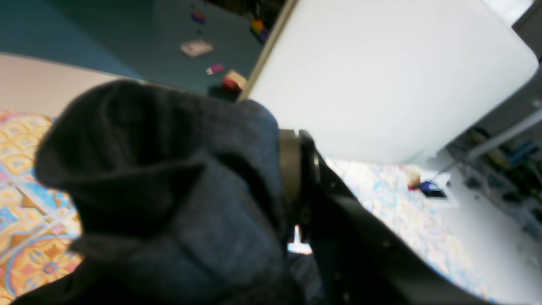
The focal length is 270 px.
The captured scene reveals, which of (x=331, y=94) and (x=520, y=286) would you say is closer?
(x=331, y=94)

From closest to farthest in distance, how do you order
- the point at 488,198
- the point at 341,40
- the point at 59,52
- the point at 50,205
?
the point at 50,205, the point at 341,40, the point at 59,52, the point at 488,198

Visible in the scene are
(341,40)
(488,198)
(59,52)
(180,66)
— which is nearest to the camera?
(341,40)

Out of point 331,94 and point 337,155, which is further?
point 337,155

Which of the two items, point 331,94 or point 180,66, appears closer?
point 331,94

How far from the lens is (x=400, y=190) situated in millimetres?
790

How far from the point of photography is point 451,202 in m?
0.89

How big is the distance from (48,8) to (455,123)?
3.596ft

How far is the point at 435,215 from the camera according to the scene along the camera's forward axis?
0.78 metres

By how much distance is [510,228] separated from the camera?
0.97 meters

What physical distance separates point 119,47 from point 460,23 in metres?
0.75

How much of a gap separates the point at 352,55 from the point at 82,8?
0.70 m

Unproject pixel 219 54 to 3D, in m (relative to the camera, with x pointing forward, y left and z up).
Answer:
(0.848, 0.160, 0.303)

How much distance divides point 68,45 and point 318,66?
54.3cm

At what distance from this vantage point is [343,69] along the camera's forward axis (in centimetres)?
50.2

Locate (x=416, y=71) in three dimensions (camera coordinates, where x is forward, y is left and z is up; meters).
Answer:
(0.554, -0.306, 0.171)

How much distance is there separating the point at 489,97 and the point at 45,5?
3.768ft

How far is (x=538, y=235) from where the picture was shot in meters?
1.02

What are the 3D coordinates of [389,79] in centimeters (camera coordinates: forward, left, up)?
(55.4, -24.9, 15.2)

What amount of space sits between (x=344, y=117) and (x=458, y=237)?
53.9cm

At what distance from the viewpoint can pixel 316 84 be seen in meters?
0.52

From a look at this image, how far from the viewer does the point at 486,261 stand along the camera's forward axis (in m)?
0.74

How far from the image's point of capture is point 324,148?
685mm
